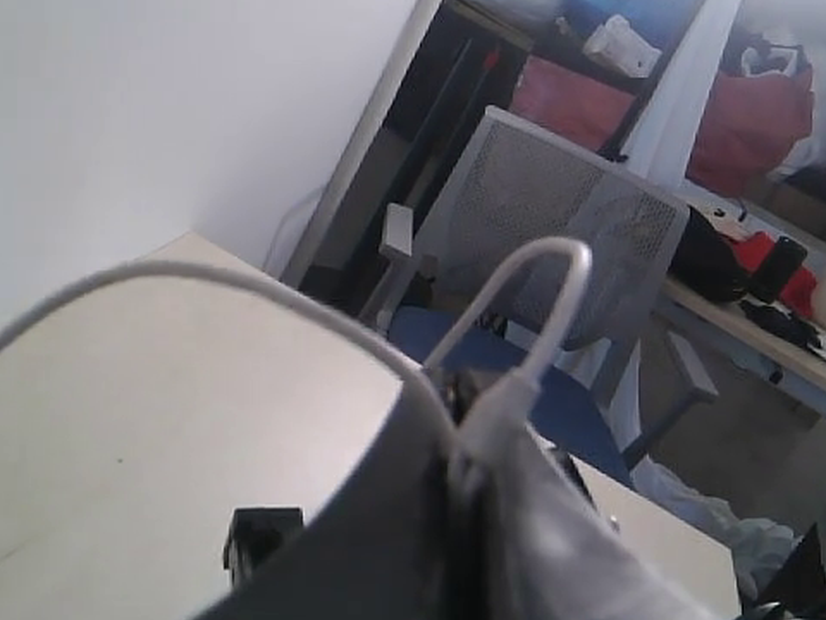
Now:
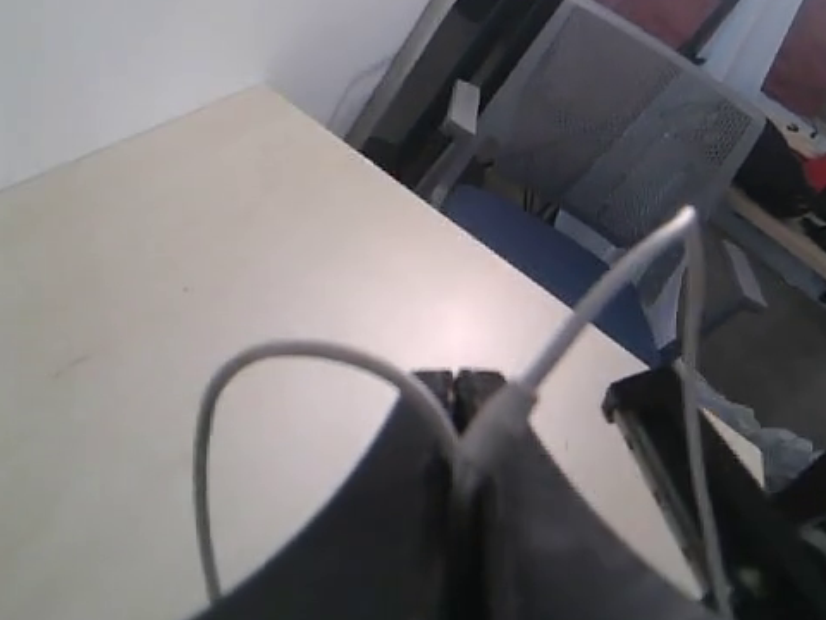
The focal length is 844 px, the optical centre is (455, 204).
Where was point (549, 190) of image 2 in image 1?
[493, 300]
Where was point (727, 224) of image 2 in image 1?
[670, 315]
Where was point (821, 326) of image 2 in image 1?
[780, 402]
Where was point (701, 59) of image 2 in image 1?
[623, 156]
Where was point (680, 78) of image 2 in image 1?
[604, 178]
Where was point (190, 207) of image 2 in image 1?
[119, 372]
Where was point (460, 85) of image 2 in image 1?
[392, 208]
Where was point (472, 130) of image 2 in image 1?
[408, 251]
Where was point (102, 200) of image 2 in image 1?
[24, 377]
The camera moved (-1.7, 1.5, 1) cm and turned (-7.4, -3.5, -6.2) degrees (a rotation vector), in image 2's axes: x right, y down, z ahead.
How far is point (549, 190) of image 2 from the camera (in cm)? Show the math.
Same point in image 1: (493, 300)
Lens distortion: small
With the camera's turn undone = (493, 300) rotated by (7.4, 3.5, 6.2) degrees = (540, 197)
Disparity in x = 540 − 549 = -9 px, too small to triangulate
Estimated depth ≈ 164.7 cm
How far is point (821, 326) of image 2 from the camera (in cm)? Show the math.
Same point in image 1: (780, 402)
Lens distortion: small
With the camera's turn undone = (780, 402) rotated by (7.4, 3.5, 6.2) degrees = (814, 330)
Disparity in x = 814 − 821 = -7 px, too small to triangulate
Estimated depth ≈ 335.5 cm
